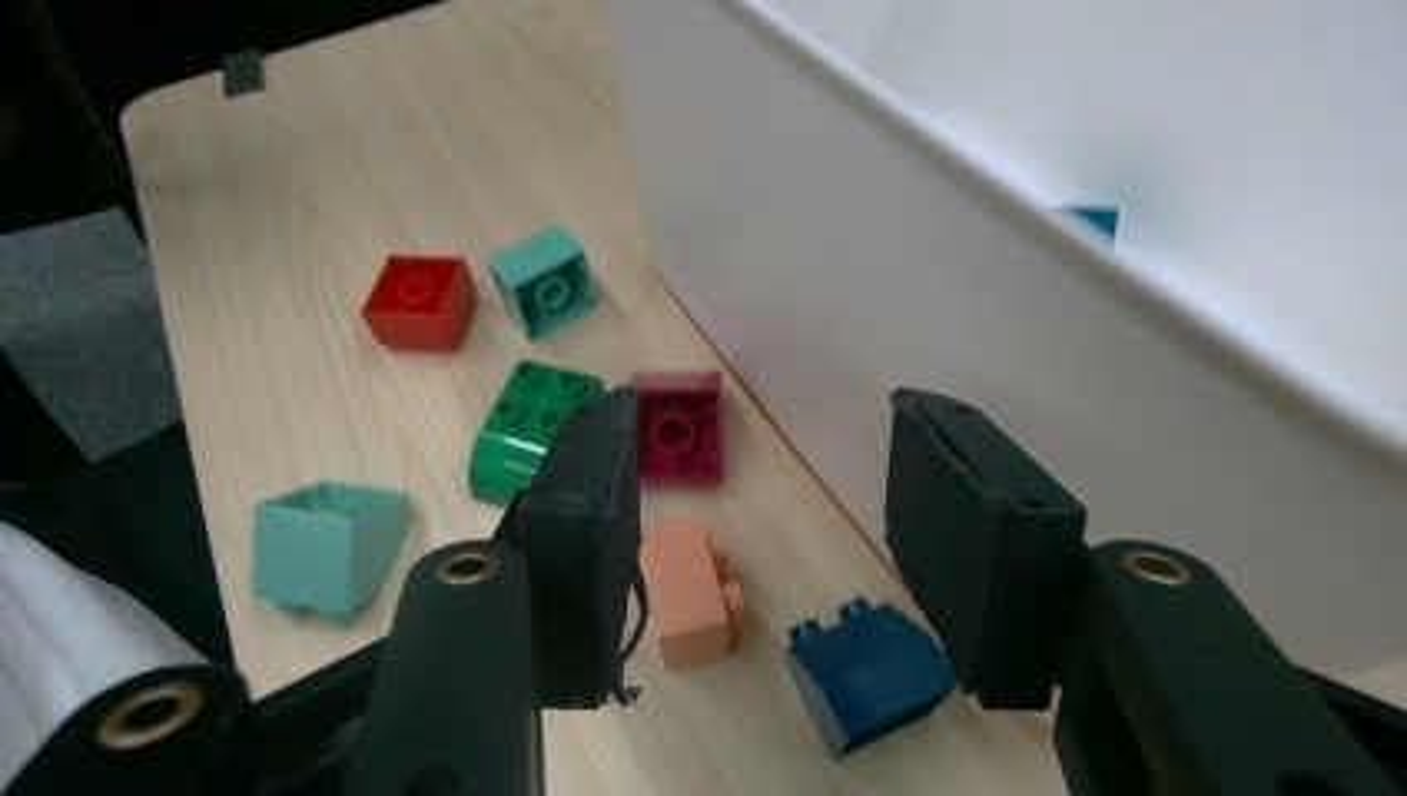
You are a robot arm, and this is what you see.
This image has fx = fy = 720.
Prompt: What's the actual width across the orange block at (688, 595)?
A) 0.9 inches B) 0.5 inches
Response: A)

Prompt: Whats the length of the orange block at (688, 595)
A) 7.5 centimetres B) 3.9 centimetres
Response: B)

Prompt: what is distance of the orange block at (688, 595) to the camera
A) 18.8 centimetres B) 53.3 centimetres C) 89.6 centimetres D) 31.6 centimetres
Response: A)

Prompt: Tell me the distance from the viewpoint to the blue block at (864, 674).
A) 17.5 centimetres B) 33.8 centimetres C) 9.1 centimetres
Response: A)

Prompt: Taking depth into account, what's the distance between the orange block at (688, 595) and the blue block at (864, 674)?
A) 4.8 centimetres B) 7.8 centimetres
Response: A)

